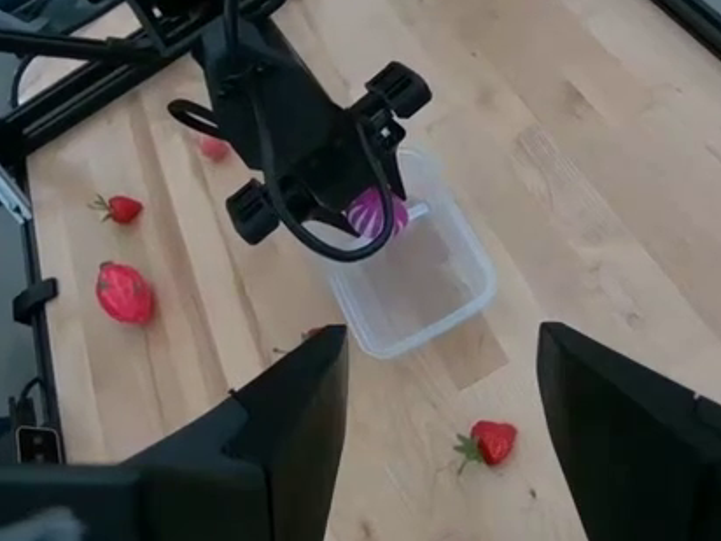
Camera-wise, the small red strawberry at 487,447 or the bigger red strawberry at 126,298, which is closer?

the small red strawberry

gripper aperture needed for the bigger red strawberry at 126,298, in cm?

approximately 5.2 cm

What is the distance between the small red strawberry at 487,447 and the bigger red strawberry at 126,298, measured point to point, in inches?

approximately 14.9 in

